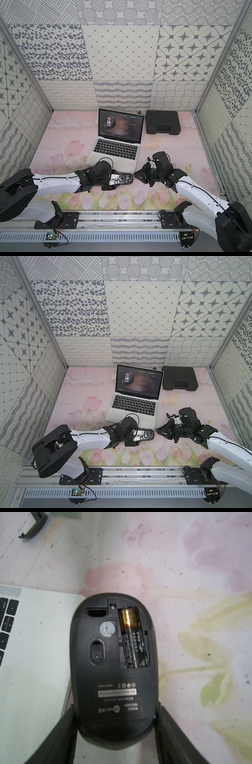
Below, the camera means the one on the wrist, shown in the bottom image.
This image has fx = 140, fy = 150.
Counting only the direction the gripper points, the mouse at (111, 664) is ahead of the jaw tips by 0.7 centimetres.
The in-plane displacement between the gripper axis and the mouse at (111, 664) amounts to 0.2 centimetres to the left and 3.4 centimetres up.
